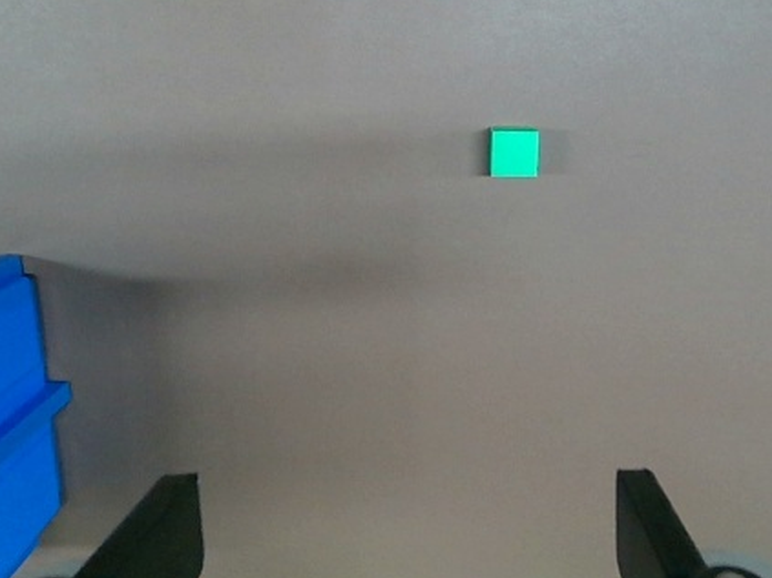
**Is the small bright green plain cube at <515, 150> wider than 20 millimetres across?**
Yes

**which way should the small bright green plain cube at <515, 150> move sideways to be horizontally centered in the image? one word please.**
Left

